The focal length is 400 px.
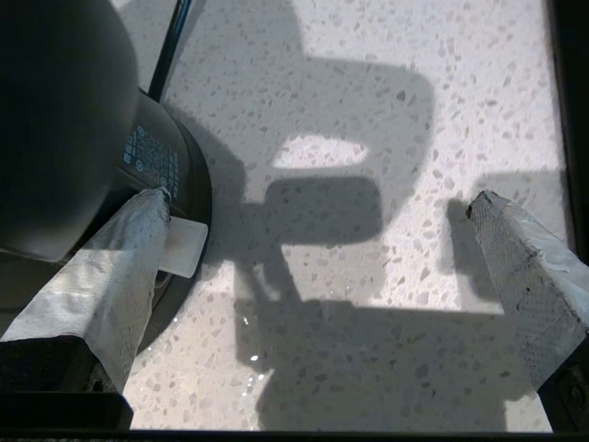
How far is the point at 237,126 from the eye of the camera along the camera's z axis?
0.189 m

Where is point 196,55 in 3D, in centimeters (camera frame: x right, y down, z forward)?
(-5.3, -8.9, 21.4)

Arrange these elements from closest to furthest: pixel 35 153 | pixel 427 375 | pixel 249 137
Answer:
pixel 35 153 < pixel 427 375 < pixel 249 137

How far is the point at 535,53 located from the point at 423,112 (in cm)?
4.7

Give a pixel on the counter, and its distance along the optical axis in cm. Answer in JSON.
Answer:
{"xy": [323, 368], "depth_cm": 14.2}

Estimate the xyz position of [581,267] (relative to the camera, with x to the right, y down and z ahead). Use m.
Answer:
(0.064, 0.010, 0.089)

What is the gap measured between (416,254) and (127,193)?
101 mm

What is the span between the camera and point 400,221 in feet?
0.500

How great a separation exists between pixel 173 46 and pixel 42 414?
0.630 feet

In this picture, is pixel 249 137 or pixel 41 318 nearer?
pixel 41 318

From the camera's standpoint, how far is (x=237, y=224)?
0.171 m

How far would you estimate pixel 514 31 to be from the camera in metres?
0.162

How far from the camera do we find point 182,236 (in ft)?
0.394

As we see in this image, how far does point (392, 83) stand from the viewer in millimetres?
173

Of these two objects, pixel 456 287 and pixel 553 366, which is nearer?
pixel 553 366

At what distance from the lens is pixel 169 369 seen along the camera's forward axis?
15.7cm

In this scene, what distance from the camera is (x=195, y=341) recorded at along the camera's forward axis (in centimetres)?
15.9

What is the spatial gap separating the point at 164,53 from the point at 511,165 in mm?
171

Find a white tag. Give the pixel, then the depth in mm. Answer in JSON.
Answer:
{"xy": [186, 245], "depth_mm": 119}

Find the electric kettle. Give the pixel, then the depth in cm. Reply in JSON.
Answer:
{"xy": [3, 110], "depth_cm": 6.3}
